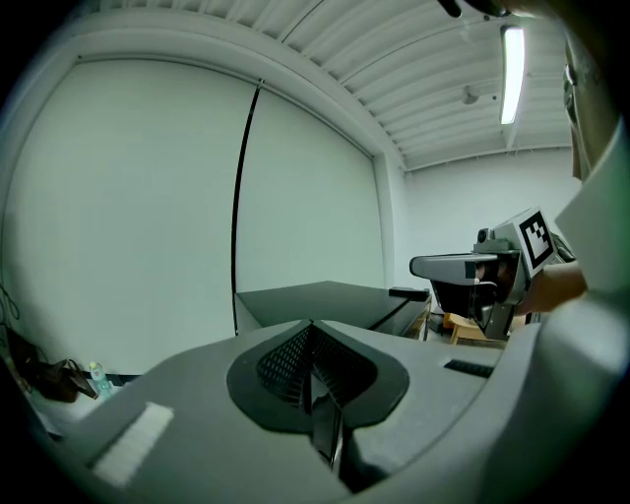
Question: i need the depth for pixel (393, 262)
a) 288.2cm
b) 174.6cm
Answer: b

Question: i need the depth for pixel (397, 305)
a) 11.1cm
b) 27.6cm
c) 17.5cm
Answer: b

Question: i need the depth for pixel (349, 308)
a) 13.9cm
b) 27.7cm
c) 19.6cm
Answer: b

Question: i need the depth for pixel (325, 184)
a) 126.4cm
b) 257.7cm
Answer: a

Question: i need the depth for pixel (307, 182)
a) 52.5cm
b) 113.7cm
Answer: b

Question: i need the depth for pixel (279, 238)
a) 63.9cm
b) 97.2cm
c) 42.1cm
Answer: b

